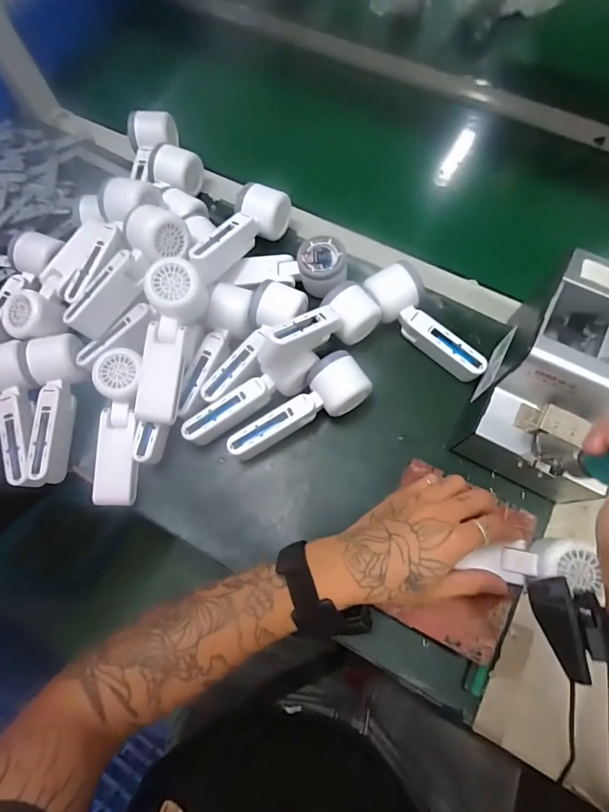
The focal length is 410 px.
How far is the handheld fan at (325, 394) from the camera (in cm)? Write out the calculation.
Edges: (242, 461), (357, 363)
True span ≈ 16.5 cm
Span in the image = √((357 − 242)² + (461 − 363)²) = 151 px
Depth = focal length × true span ÷ span in the image = 410 × 16.5 ÷ 151 = 44.8 cm
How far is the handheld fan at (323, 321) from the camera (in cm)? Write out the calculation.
Edges: (274, 343), (360, 285)
True span ≈ 11.1 cm
Span in the image = √((360 − 274)² + (343 − 285)²) = 104 px
Depth = focal length × true span ÷ span in the image = 410 × 11.1 ÷ 104 = 43.8 cm
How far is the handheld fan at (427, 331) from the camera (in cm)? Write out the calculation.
Edges: (380, 270), (470, 382)
True span ≈ 16.3 cm
Span in the image = √((470 − 380)² + (382 − 270)²) = 144 px
Depth = focal length × true span ÷ span in the image = 410 × 16.3 ÷ 144 = 46.4 cm
